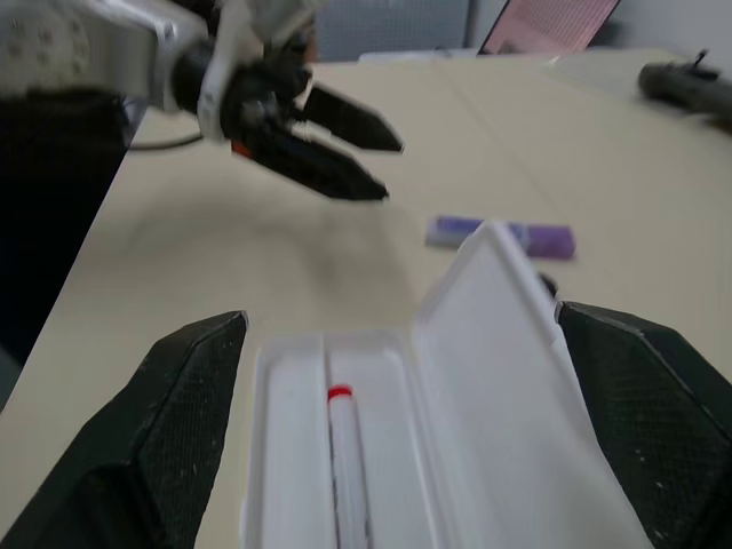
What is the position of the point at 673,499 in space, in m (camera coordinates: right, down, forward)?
(0.046, 0.033, 0.065)

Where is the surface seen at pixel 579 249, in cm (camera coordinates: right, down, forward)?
(17.4, -2.0, 35.5)

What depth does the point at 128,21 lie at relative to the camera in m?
0.258

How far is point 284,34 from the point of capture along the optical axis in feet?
0.812

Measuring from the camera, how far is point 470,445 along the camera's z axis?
0.724ft

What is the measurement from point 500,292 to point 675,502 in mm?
135

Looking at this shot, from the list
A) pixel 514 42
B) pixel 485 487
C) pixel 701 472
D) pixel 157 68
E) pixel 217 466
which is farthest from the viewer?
pixel 514 42

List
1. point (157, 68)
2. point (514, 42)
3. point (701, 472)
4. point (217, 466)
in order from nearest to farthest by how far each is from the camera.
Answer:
1. point (701, 472)
2. point (217, 466)
3. point (157, 68)
4. point (514, 42)

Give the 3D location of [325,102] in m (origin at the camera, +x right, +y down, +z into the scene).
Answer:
(-0.024, -0.123, 0.319)

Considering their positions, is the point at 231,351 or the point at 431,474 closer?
the point at 231,351

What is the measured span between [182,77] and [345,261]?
165mm

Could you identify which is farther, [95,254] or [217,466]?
[95,254]

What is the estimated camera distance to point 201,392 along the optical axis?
7.6 centimetres

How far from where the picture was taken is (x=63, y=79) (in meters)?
0.264

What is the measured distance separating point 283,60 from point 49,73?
0.134 metres

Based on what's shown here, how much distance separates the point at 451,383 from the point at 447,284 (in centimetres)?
5.5

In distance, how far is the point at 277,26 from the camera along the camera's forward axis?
0.789 feet

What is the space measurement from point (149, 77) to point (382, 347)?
0.734ft

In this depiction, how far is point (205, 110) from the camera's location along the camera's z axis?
26.4 cm

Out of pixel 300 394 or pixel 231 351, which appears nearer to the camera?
pixel 231 351

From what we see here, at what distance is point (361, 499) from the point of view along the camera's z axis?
222mm

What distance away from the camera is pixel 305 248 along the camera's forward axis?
0.356 metres
